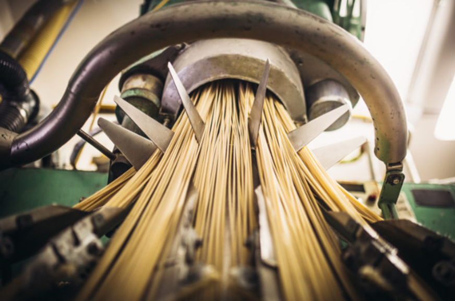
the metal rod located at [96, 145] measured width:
0.015 m.
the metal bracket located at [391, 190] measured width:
0.034 m.
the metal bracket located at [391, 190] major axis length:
0.108 m.
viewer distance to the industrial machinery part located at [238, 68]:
0.618 m.
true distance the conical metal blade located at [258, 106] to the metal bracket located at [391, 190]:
0.306 m.
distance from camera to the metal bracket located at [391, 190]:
0.562 m.
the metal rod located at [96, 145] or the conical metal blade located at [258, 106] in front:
The conical metal blade.
